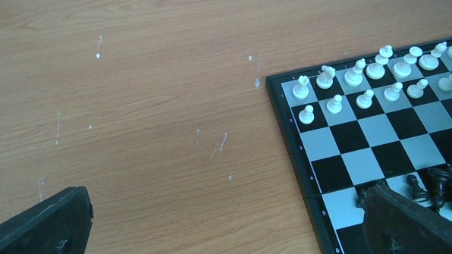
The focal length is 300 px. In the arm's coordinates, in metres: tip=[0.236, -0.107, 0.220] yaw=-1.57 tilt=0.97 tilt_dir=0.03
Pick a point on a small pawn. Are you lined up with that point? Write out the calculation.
Small pawn: at (391, 92)
Spot straight below the gripper: (238, 250)
Offset right in the image ≈ 0.169 m
Offset up in the image ≈ 0.149 m
Image right, in the arm's axes = (cos(yaw), sin(yaw)) = (cos(-1.57), sin(-1.57)) = (0.001, -1.000)
Image up, in the arm's axes = (-sin(yaw), cos(yaw)) = (1.000, 0.001)
Move = offset right × image right + offset up × image up = 0.169 × (0.001, -1.000) + 0.149 × (1.000, 0.001) = (0.149, -0.169) m
Target = tip + move = (0.236, -0.107) + (0.149, -0.169) = (0.385, -0.276) m
Distance to move = √(0.149² + (-0.169)²) = 0.225 m
Lined up (within 0.02 m)? 0.225 ≥ 0.02, so no
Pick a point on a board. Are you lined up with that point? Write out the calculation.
Board: at (351, 149)
Spot straight below the gripper: (238, 250)
Offset right in the image ≈ 0.116 m
Offset up in the image ≈ 0.089 m
Image right, in the arm's axes = (cos(yaw), sin(yaw)) = (cos(-1.57), sin(-1.57)) = (0.001, -1.000)
Image up, in the arm's axes = (-sin(yaw), cos(yaw)) = (1.000, 0.001)
Move = offset right × image right + offset up × image up = 0.116 × (0.001, -1.000) + 0.089 × (1.000, 0.001) = (0.089, -0.116) m
Target = tip + move = (0.236, -0.107) + (0.089, -0.116) = (0.325, -0.223) m
Distance to move = √(0.089² + (-0.116)²) = 0.146 m
Lined up (within 0.02 m)? 0.146 ≥ 0.02, so no
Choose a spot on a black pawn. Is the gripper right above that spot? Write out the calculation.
Black pawn: at (419, 195)
Spot straight below the gripper: (238, 250)
Offset right in the image ≈ 0.165 m
Offset up in the image ≈ 0.042 m
Image right, in the arm's axes = (cos(yaw), sin(yaw)) = (cos(-1.57), sin(-1.57)) = (0.001, -1.000)
Image up, in the arm's axes = (-sin(yaw), cos(yaw)) = (1.000, 0.001)
Move = offset right × image right + offset up × image up = 0.165 × (0.001, -1.000) + 0.042 × (1.000, 0.001) = (0.042, -0.165) m
Target = tip + move = (0.236, -0.107) + (0.042, -0.165) = (0.278, -0.272) m
Distance to move = √(0.042² + (-0.165)²) = 0.170 m
Lined up (within 0.02 m)? 0.170 ≥ 0.02, so no
